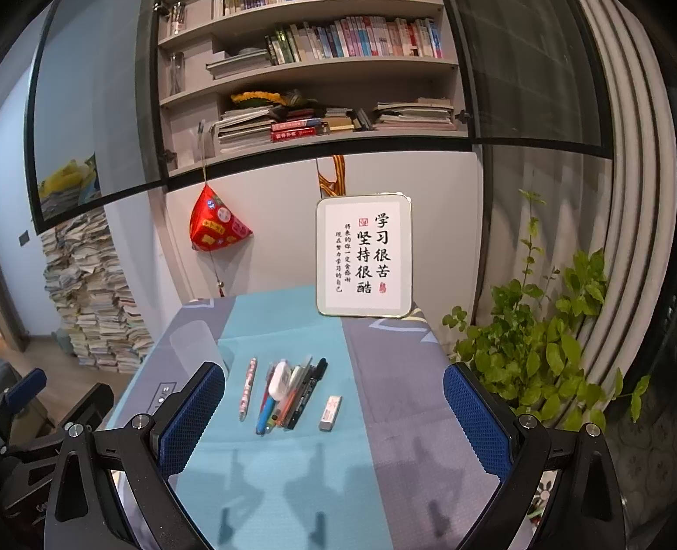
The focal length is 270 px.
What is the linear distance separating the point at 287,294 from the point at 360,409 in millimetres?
379

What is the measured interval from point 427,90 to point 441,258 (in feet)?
2.28

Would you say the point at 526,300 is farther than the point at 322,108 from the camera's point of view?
No

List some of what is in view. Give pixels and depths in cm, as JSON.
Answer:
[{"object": "small eraser", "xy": [329, 412], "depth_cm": 31.3}, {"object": "cup", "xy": [193, 344], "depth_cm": 33.6}, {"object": "patterned pen", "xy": [248, 388], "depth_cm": 36.6}]

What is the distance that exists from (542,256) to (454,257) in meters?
0.33

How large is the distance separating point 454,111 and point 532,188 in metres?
0.39

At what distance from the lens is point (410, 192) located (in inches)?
30.65

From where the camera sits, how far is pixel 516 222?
738 mm

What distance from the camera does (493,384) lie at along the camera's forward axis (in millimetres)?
507

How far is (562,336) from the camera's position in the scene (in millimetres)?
429

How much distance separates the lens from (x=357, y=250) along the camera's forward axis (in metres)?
0.52

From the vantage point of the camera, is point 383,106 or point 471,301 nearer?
point 383,106

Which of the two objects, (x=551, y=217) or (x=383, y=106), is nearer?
(x=551, y=217)

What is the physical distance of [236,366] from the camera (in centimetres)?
42.1

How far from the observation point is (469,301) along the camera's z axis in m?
0.96

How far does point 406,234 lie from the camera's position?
1.625ft

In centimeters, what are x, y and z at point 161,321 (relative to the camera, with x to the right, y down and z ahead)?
(-67.2, 16.9, 85.2)

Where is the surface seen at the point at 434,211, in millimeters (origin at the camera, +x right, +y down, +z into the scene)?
(306, -205, 805)
